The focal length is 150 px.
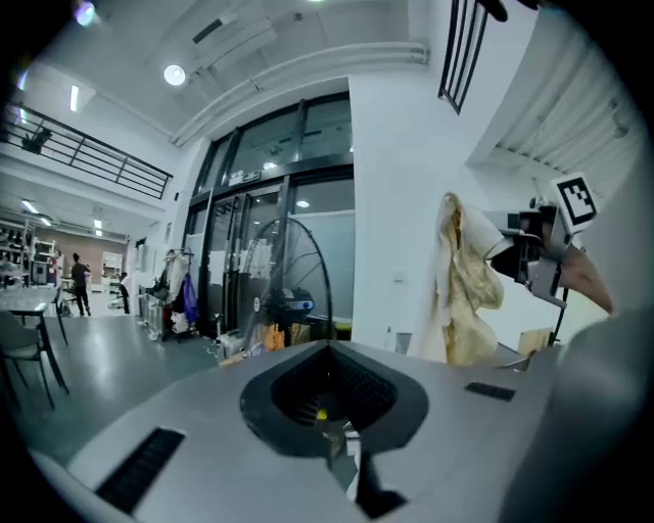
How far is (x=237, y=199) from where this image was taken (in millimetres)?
2130

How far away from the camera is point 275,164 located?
83.49 inches

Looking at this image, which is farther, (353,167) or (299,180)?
(299,180)

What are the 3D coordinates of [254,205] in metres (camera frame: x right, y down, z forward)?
(-1.021, -0.871, 2.102)

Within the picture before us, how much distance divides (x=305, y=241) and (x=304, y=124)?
86.00 inches

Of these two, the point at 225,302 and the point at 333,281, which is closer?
the point at 333,281

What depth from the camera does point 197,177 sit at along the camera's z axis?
2649 millimetres

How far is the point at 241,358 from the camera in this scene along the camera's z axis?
3.449 feet

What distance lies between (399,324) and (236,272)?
81.90 inches

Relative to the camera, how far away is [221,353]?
1.144 meters

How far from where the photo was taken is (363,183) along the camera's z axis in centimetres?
131.1

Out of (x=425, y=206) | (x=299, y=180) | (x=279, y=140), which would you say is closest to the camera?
(x=425, y=206)

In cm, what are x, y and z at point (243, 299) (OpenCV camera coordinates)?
(-110.7, 49.4, 197.0)

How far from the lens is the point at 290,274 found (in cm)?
181.8

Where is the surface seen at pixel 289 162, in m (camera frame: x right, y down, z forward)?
(-0.466, -1.397, 1.870)

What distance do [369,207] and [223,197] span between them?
248.6cm

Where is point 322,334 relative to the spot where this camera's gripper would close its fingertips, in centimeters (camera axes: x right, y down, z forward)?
(-2.2, 75.7, 156.9)

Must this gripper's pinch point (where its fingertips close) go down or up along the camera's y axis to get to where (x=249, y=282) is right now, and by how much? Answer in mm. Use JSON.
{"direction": "down", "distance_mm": 193}

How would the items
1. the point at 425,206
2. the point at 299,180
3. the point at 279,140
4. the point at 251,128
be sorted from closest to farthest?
the point at 425,206, the point at 299,180, the point at 279,140, the point at 251,128

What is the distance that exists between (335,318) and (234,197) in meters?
2.315

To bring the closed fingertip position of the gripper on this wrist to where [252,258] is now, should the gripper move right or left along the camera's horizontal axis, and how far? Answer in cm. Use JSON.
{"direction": "left", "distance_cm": 95.9}

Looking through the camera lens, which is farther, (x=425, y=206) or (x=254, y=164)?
(x=254, y=164)

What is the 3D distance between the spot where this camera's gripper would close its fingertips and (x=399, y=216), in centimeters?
134.5

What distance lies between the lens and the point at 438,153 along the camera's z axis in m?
1.115

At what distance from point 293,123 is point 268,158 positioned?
84.8 cm

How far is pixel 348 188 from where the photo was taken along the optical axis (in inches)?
69.38

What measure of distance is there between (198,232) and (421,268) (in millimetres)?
3642
